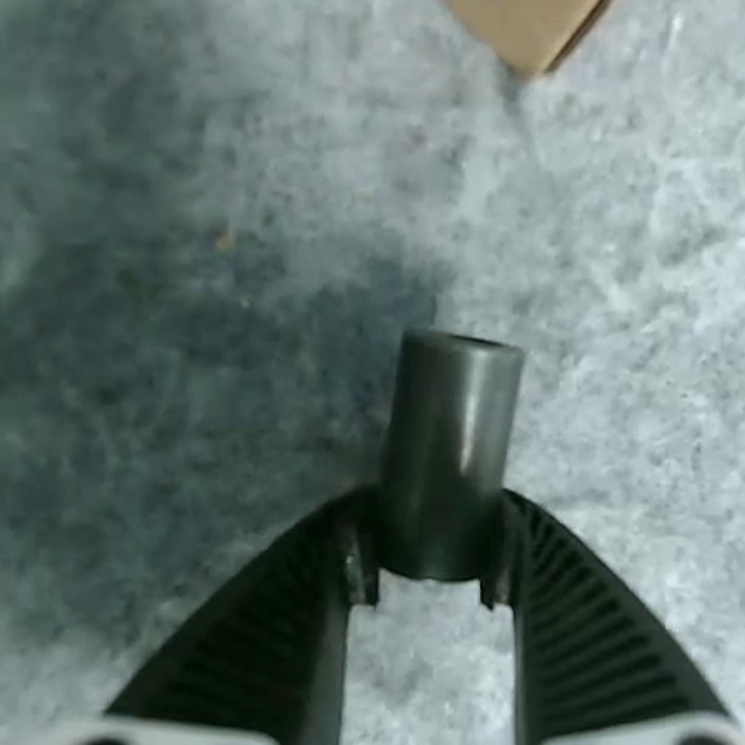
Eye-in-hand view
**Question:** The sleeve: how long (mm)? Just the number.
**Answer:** 37

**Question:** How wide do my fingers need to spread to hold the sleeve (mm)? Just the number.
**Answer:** 18

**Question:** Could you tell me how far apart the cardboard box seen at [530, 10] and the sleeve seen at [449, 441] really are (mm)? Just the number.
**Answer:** 77

